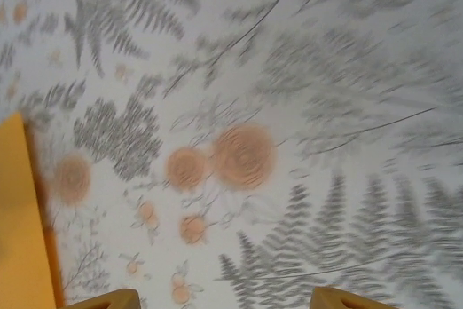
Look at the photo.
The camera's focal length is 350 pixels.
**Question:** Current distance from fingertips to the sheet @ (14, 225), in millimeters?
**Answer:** 273 millimeters

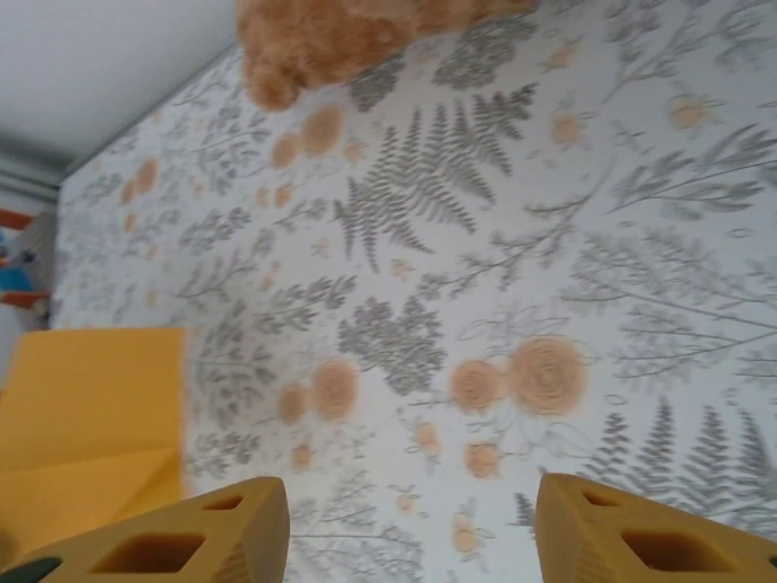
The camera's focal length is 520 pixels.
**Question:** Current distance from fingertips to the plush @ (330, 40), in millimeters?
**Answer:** 292 millimeters

